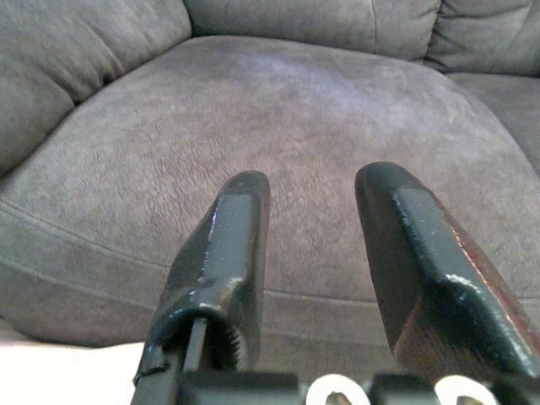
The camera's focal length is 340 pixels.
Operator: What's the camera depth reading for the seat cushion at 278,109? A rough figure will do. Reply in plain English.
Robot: I'd estimate 34cm.
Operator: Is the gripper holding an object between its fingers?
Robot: No, the space between the gripper's fingers is empty.
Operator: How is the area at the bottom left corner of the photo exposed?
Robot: Overexposed, nearly white
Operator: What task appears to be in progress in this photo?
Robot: Open gripper approaching a couch seat
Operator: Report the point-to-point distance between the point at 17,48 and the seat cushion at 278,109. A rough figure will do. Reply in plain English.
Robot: They're about 23cm apart.
